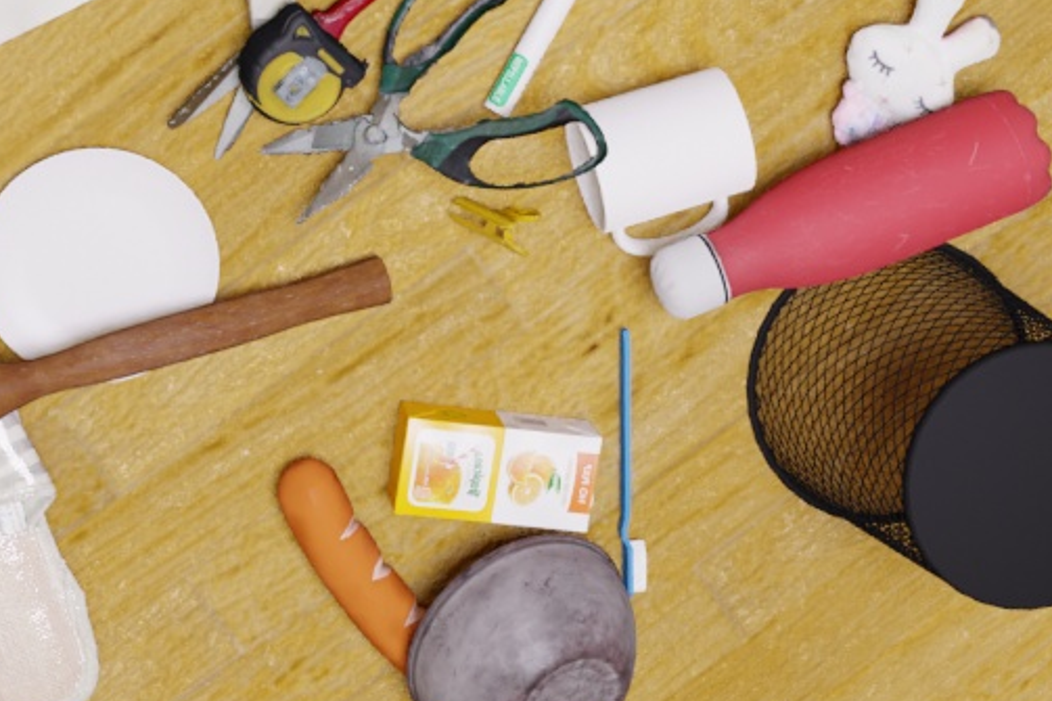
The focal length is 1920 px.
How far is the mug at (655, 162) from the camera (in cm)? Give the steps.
Edge pixels: (579, 192), (753, 138)
True size across the view ~ 10.6 cm
Apparent size = sqrt((753 - 579)**2 + (192 - 138)**2) = 182 px
Distance from the camera = focal length * true size / apparent size = 1920 * 10.6 / 182 = 111.8 cm
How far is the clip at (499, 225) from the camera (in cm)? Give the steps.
Edge pixels: (455, 196), (532, 222)
True size across the view ~ 4.7 cm
Apparent size = sqrt((532 - 455)**2 + (222 - 196)**2) = 81 px
Distance from the camera = focal length * true size / apparent size = 1920 * 4.7 / 81 = 111.4 cm
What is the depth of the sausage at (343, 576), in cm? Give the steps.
Edge pixels: (280, 472), (407, 670)
True size across the view ~ 13.9 cm
Apparent size = sqrt((407 - 280)**2 + (670 - 472)**2) = 235 px
Distance from the camera = focal length * true size / apparent size = 1920 * 13.9 / 235 = 113.6 cm
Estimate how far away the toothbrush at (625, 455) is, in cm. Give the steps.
Edge pixels: (619, 336), (637, 595)
True size across the view ~ 15.8 cm
Apparent size = sqrt((637 - 619)**2 + (595 - 336)**2) = 260 px
Distance from the camera = focal length * true size / apparent size = 1920 * 15.8 / 260 = 116.7 cm
